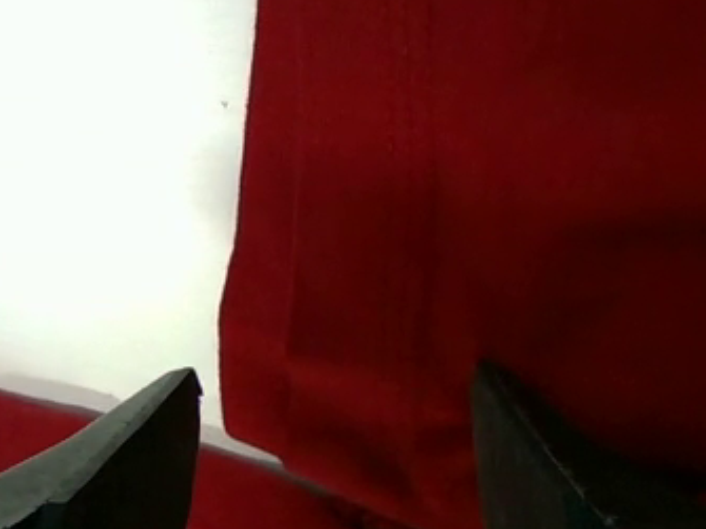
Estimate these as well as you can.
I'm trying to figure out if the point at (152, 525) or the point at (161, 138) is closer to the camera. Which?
The point at (152, 525).
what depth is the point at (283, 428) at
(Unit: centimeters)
16.7 cm.
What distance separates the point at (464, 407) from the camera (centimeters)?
15.1 cm.
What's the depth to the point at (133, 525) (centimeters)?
10.5 cm.
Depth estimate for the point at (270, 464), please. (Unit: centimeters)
19.4 cm.
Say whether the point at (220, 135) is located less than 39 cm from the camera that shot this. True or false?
True.
